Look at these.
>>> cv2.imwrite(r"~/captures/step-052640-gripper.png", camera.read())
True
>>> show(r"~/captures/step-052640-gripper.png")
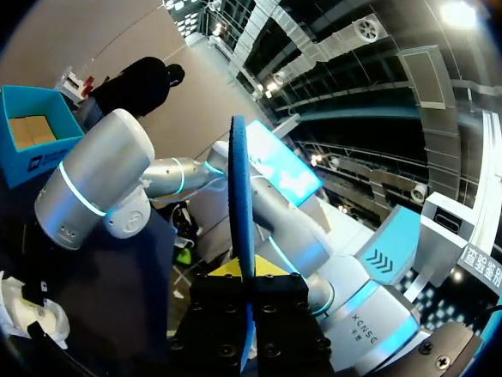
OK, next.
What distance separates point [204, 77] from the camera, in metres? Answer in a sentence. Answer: The camera is separated from point [204, 77] by 2.05 m.
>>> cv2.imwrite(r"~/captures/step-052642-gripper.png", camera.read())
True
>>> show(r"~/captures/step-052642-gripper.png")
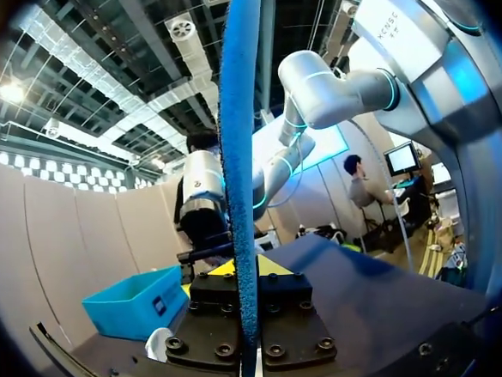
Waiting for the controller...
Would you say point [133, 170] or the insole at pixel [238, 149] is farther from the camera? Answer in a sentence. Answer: Checking point [133, 170] against the insole at pixel [238, 149], the farther from the camera turns out to be point [133, 170].
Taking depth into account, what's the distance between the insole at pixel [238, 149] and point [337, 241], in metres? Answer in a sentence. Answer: Measured in 3D, the distance from the insole at pixel [238, 149] to point [337, 241] is 1.70 m.
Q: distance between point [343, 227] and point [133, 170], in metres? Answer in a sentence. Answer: Point [343, 227] and point [133, 170] sit about 8.19 m from each other.
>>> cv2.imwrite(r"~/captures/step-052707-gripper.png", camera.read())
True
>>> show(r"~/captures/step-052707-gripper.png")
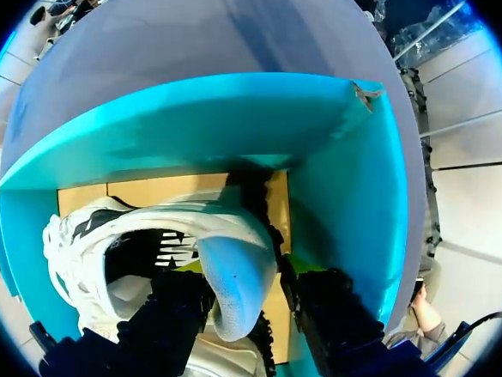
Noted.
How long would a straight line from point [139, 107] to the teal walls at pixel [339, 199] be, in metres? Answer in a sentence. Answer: The distance from point [139, 107] to the teal walls at pixel [339, 199] is 0.09 m.
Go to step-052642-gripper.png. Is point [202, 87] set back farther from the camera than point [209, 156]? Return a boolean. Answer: true
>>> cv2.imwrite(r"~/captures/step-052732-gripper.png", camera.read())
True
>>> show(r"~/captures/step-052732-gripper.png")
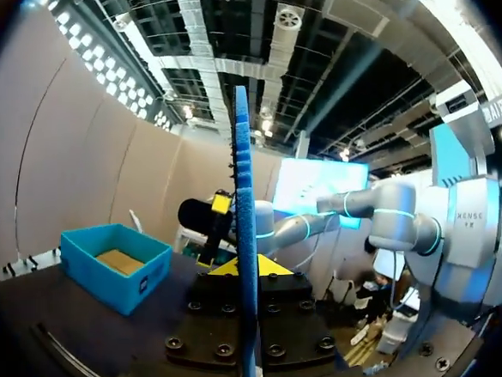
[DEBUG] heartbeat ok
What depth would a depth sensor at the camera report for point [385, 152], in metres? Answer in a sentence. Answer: The depth of point [385, 152] is 5.80 m.
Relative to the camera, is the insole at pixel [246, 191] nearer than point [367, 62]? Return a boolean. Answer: true
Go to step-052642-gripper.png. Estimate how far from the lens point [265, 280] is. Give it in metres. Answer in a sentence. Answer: The depth of point [265, 280] is 0.08 m.
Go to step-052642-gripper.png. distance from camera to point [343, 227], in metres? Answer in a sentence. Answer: The estimated depth of point [343, 227] from the camera is 2.02 m.
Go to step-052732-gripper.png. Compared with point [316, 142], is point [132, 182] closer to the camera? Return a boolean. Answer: true
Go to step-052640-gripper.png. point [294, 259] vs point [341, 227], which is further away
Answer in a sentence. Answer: From the camera's viewpoint, the farther of point [294, 259] and point [341, 227] is point [341, 227].
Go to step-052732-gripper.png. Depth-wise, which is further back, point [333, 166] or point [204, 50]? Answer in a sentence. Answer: Comparing point [204, 50] and point [333, 166], the more distant object is point [204, 50].
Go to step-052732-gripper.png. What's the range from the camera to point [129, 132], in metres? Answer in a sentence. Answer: Measured from the camera, point [129, 132] is 1.97 m away.
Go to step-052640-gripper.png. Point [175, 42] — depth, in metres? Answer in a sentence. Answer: In camera coordinates, point [175, 42] has a depth of 1.73 m.
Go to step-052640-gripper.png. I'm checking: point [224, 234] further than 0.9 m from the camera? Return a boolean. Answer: true
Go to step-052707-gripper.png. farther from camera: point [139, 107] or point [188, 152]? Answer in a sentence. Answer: In terms of distance to the camera, between point [139, 107] and point [188, 152] the larger belongs to point [188, 152].
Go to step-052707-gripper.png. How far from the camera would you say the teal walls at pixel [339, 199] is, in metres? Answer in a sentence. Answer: The camera is separated from the teal walls at pixel [339, 199] by 0.08 m.
